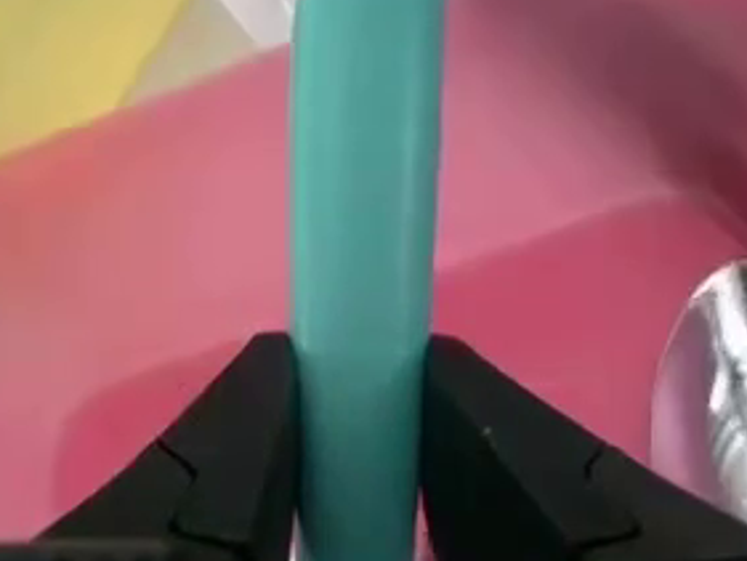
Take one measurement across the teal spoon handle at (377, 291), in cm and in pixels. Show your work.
True size ≈ 1.6 cm
Edges: (290, 288), (430, 294)
Size in pixels = √((430 − 290)² + (294 − 288)²) = 140 px
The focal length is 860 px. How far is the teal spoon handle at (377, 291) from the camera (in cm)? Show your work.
Distance = focal length × true size ÷ size in pixels = 860 × 1.6 ÷ 140 = 9.8 cm
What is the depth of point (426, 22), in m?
0.093
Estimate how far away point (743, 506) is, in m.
0.142
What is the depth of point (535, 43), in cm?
18.0
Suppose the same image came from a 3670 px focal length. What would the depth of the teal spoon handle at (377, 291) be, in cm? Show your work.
Distance = focal length × true size ÷ size in pixels = 3670 × 1.6 ÷ 140 = 41.9 cm
